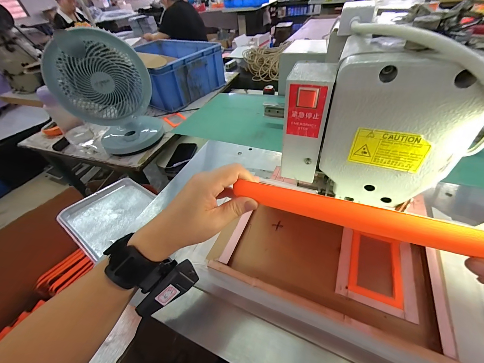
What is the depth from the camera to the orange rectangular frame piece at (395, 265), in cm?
30.1
